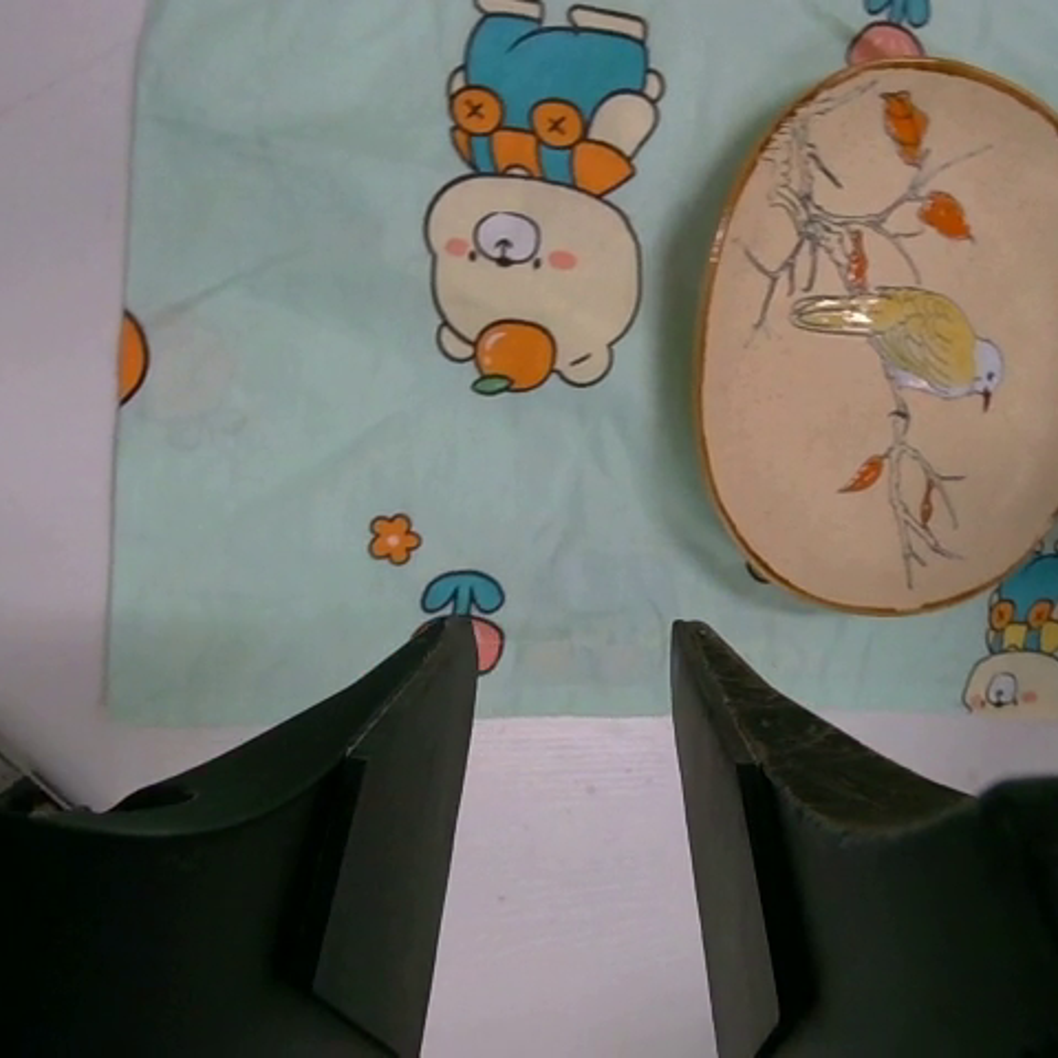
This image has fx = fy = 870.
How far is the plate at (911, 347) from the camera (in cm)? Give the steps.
True span ≈ 19.6 cm
Edge pixels: (872, 614), (951, 61)
Span in the image = sqrt((951 - 872)^2 + (614 - 61)^2) = 559 px
Distance = focal length * true span / span in the image = 870 * 19.6 / 559 = 30.5 cm
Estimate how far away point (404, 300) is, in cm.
26.0
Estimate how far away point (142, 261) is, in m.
0.23
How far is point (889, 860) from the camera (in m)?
0.04
